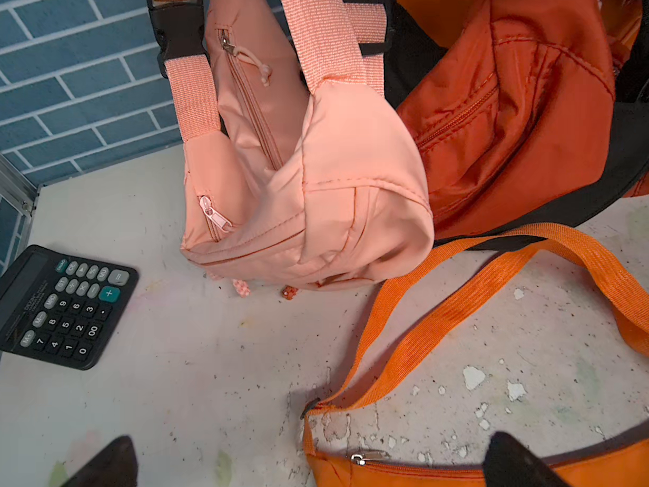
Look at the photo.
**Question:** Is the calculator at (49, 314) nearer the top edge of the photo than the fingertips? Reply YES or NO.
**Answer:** YES

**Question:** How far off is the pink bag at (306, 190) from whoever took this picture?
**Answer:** 18.4 centimeters

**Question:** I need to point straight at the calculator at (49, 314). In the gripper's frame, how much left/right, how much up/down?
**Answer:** 29.8 centimeters left, 16.8 centimeters down

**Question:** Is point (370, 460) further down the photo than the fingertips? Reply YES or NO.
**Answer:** YES

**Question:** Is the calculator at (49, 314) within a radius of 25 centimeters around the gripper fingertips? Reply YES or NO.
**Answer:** NO

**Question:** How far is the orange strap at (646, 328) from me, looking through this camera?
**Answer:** 29.7 centimeters

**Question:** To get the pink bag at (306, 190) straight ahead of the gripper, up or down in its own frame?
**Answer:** up

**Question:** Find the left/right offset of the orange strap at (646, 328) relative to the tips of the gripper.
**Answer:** 28.3 centimeters right

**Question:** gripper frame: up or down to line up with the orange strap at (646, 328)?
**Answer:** down

